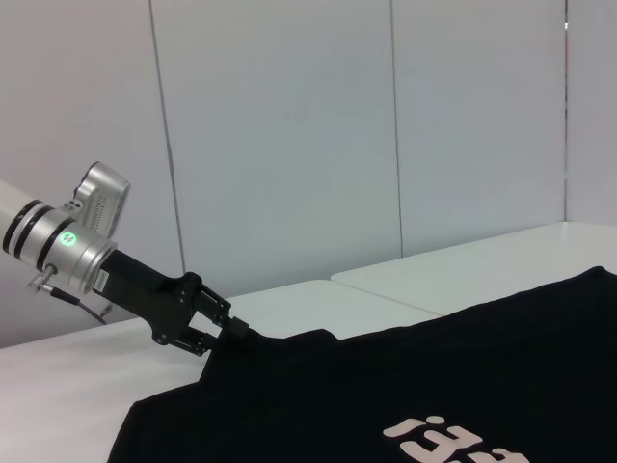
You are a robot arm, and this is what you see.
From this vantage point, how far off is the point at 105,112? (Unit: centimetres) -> 82.0 centimeters.
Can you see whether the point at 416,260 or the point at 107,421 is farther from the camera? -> The point at 416,260.
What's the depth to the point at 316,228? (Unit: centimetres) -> 98.8 centimeters.
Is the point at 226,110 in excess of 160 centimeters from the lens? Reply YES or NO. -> NO.
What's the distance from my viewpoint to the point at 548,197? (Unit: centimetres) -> 120.5 centimeters.
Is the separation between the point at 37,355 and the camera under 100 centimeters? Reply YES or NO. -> YES.
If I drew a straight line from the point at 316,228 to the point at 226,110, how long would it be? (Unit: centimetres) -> 24.5 centimeters.
